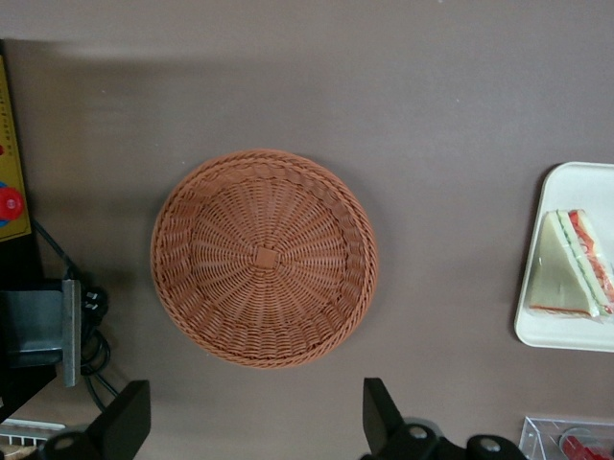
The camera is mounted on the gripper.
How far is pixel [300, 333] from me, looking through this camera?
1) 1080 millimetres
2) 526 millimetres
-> 2)
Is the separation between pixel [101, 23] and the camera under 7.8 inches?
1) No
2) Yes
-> 1)
